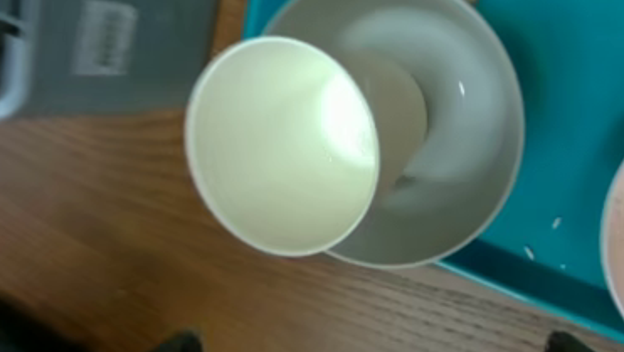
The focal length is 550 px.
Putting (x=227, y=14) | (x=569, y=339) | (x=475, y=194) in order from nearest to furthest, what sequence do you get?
1. (x=569, y=339)
2. (x=475, y=194)
3. (x=227, y=14)

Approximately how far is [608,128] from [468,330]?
0.402 feet

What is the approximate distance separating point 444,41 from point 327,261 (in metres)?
0.14

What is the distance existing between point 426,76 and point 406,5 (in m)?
0.03

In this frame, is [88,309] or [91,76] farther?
[88,309]

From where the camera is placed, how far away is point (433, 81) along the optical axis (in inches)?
9.56

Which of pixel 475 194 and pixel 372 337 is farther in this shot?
pixel 372 337

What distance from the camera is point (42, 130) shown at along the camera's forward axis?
385 mm

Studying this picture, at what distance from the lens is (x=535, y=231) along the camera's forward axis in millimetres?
246

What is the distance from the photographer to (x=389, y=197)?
253 mm

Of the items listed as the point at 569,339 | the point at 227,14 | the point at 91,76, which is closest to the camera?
the point at 569,339

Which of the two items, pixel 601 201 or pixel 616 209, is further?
pixel 601 201

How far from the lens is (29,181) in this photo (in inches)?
15.86

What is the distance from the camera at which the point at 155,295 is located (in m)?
0.37

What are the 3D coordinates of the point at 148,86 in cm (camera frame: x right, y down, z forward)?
(-8.2, -4.5, 28.5)

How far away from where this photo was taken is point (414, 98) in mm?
234

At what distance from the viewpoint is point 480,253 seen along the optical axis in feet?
0.83

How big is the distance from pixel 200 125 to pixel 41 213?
24.9 centimetres

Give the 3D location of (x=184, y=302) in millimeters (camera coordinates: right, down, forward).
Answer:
(-80, 81, 362)

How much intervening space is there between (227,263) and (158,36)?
0.14 metres

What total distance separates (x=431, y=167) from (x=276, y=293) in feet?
0.43

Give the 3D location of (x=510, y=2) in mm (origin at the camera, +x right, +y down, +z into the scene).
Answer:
(87, -76, 228)

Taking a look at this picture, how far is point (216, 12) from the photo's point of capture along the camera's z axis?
0.30 metres
